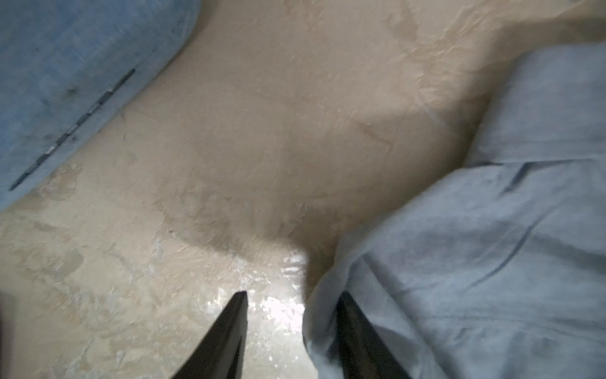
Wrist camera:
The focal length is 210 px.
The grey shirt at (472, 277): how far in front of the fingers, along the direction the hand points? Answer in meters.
0.010 meters.
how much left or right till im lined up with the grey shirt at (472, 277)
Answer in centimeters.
Right by 8.9 centimeters.
